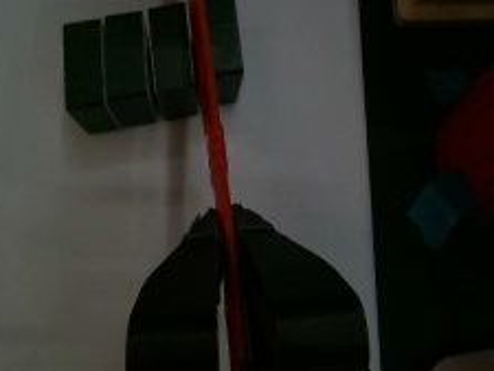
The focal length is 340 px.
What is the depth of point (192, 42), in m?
0.170
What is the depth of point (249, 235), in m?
0.106
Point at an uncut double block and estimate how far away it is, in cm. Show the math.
Location: (84, 102)
Endpoints: (64, 81), (101, 75)
Span in pixels = √((101 − 64)² + (81 − 75)²) = 37 px
Physical span ≈ 1.8 cm
Depth = focal length × physical span ÷ span in pixels = 340 × 1.8 ÷ 37 = 16.5 cm
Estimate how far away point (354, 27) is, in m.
0.213
